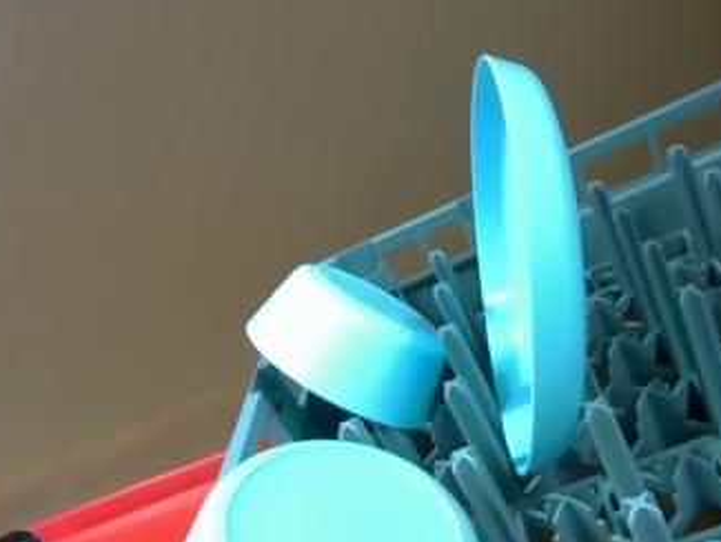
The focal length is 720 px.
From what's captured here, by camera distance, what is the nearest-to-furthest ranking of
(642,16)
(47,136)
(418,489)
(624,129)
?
(418,489) < (624,129) < (642,16) < (47,136)

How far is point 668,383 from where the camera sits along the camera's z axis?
380 millimetres

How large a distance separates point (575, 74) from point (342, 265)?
23.9 cm

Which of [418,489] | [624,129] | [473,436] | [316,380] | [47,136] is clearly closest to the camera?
[418,489]

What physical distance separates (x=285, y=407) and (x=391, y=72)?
0.295 m

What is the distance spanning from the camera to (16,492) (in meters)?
0.697

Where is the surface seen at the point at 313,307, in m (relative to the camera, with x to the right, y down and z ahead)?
(-0.024, 0.020, 0.379)

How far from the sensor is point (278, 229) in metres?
0.627

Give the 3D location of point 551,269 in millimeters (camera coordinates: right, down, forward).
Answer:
(66, 0, 247)

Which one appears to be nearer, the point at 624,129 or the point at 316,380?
the point at 316,380

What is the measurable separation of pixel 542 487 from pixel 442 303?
0.120 meters

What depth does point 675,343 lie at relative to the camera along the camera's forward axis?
0.366 m

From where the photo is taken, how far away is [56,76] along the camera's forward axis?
0.589 metres

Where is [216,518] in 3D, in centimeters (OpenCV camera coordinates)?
(-4.7, 8.1, 23.4)

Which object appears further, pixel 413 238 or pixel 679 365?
pixel 413 238

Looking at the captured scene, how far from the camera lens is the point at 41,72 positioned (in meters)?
0.589

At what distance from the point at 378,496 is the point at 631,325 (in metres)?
0.239

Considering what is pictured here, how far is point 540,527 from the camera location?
32.8 centimetres

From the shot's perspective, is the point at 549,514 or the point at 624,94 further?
the point at 624,94

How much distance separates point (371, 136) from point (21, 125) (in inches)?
11.31

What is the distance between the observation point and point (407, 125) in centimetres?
58.8

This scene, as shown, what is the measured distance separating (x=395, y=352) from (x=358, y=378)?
24 mm

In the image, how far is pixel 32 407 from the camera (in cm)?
71.3
